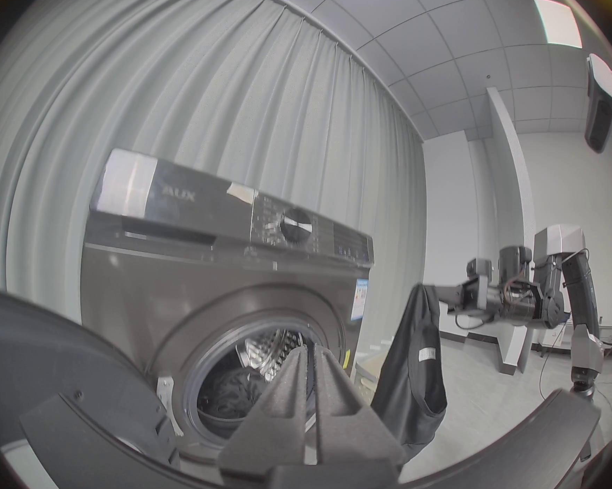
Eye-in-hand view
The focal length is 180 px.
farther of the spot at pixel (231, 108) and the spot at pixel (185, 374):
spot at pixel (231, 108)
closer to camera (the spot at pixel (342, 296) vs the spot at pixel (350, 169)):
spot at pixel (342, 296)
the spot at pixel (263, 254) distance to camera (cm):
28
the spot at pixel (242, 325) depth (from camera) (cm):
27
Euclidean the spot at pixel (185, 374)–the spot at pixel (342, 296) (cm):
36
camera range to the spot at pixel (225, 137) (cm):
75
